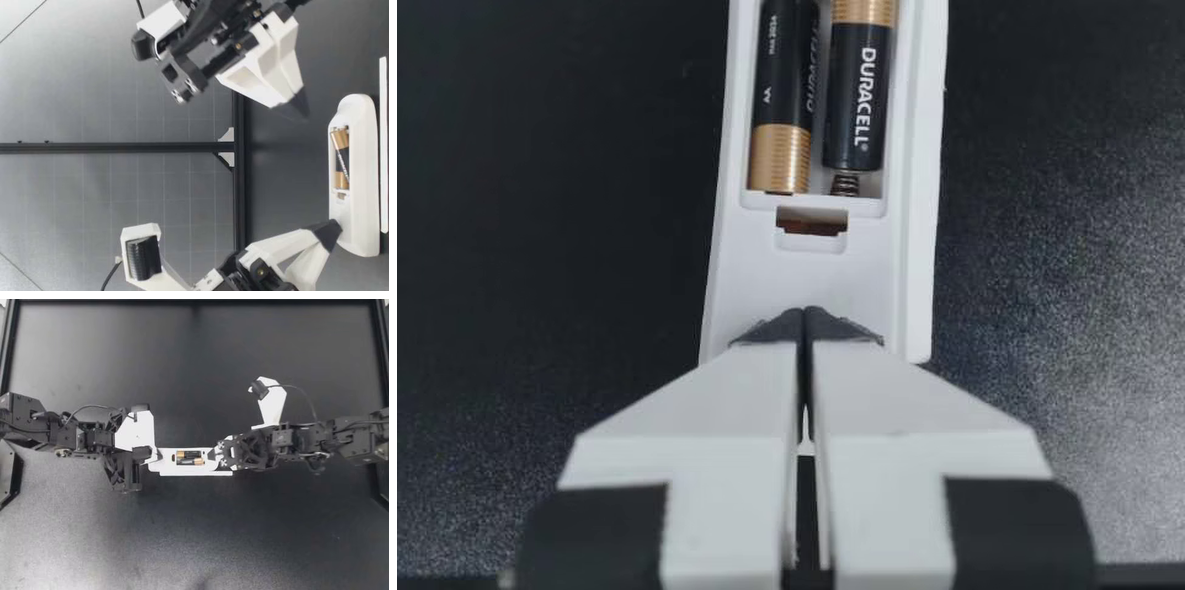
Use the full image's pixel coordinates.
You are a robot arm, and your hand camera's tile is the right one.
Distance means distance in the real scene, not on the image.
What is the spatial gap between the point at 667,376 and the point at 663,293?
0.064 ft

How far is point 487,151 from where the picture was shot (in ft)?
0.621

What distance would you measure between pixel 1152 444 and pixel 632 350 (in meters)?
0.124

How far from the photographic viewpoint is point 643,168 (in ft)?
0.618

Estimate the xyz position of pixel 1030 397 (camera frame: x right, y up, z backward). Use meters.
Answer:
(0.050, -0.025, -0.184)

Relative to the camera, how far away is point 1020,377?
0.606ft

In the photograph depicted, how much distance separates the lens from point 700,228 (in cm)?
18.7

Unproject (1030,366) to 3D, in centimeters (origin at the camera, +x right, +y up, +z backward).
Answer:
(5.1, -1.8, -18.5)

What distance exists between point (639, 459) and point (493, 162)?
147 millimetres

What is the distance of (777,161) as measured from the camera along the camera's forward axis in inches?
6.22

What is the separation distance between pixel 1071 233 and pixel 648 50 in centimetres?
11.2

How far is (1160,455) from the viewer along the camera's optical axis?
0.603 feet

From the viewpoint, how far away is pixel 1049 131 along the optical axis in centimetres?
19.0

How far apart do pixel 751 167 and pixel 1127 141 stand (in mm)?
94

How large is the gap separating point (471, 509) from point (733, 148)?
104mm

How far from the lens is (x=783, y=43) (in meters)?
0.159

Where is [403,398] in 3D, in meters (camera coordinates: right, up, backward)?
(-0.097, -0.026, -0.184)

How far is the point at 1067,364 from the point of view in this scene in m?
0.185
